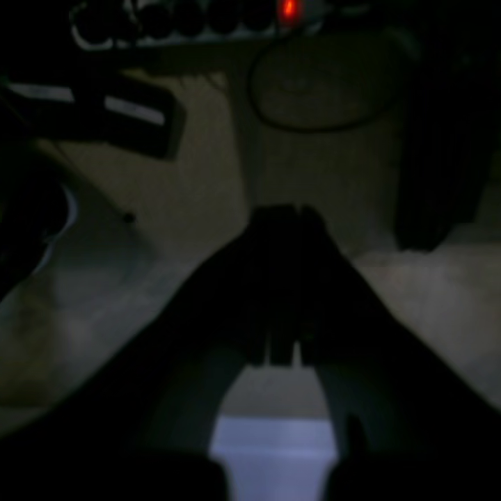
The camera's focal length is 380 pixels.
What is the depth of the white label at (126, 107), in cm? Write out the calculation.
True size ≈ 9.3 cm
Endpoints: (105, 101), (165, 119)
Size in pixels = √((165 − 105)² + (119 − 101)²) = 63 px
Distance = focal length × true size ÷ size in pixels = 380 × 9.3 ÷ 63 = 56.1 cm
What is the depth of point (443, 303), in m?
0.86
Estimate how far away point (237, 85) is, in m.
0.60
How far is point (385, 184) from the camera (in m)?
0.68
